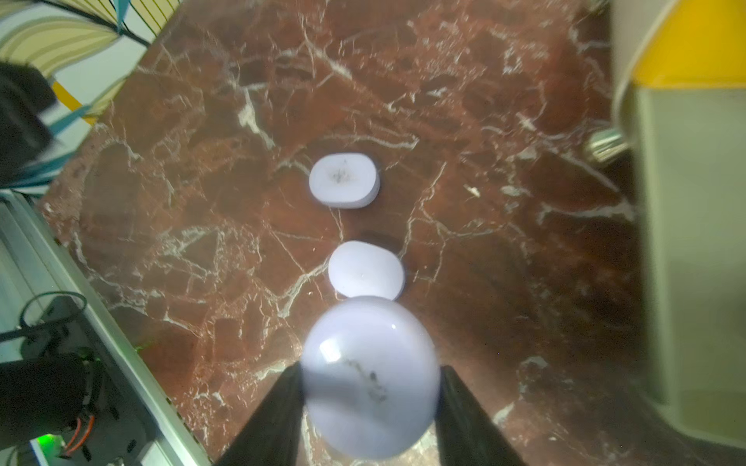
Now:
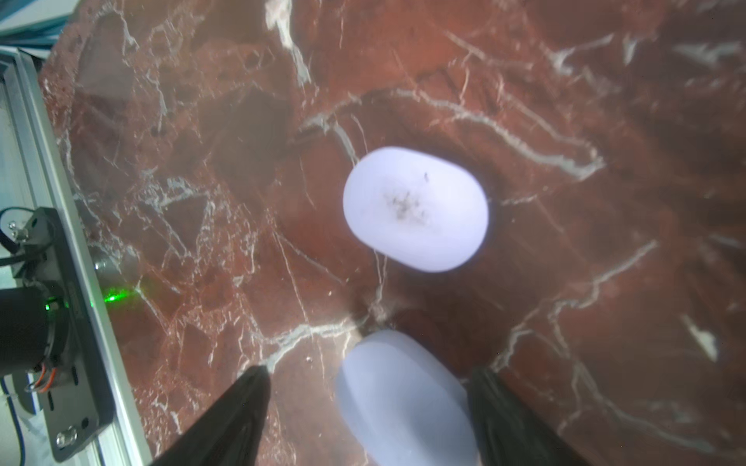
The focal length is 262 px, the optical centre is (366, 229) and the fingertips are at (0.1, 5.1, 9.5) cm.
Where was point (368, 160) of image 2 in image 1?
[317, 165]
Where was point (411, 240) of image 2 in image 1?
[346, 189]
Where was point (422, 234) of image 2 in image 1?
[350, 184]
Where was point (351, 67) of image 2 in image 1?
[296, 132]
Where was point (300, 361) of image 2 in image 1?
[305, 297]
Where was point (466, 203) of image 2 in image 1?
[365, 166]
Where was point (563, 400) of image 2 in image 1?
[437, 241]
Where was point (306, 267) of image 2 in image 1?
[296, 242]
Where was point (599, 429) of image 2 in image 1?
[454, 246]
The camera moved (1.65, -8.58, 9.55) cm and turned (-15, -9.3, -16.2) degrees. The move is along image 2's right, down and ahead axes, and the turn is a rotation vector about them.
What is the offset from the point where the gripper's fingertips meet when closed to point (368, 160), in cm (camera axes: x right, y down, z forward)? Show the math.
In image 1: (317, 165)
Lens distortion: small
With the camera's turn undone = (317, 165) rotated by (15, 9.3, 16.2) degrees = (389, 81)
Parallax in y = 81 - 160 = -79 px
Pixels from centre = 81 - 229 = -148 px
Depth = (focal length * move down - pixels from centre * move ahead) / parallax = (262 * (-8.58) - (-148) * 9.55) / (-79) = (-2247.96 - (-1413.4)) / (-79) = -834.56 / (-79) = 10.6 cm
Right of the camera ~ 0.1 cm
Down from the camera ~ -2.6 cm
Offset = (right, down, depth) - fingertips = (0.1, -2.6, 10.6) - (0.1, 5.1, 9.5) = (0.0, -7.7, 1.1) cm
Between the fingers? no
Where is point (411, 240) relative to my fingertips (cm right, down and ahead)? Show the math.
In image 1: (346, 189)
Lens distortion: small
With the camera's turn undone = (346, 189) rotated by (15, 9.3, 16.2) degrees = (412, 116)
Parallax in y = 116 - 240 = -124 px
Pixels from centre = 116 - 229 = -113 px
Depth = (focal length * move down - pixels from centre * move ahead) / parallax = (262 * (-8.58) - (-113) * 9.55) / (-124) = (-2247.96 - (-1079.15)) / (-124) = -1168.81 / (-124) = 9.4 cm
Right of the camera = (x - centre x) * depth / focal length = (411 - 366) * 9.4 / 262 = 1.6 cm
Down from the camera = (y - centre y) * depth / focal length = (240 - 229) * 9.4 / 262 = 0.4 cm
Offset = (right, down, depth) - fingertips = (1.6, 0.4, 9.4) - (0.1, 5.1, 9.5) = (1.5, -4.7, -0.1) cm
Between the fingers? no
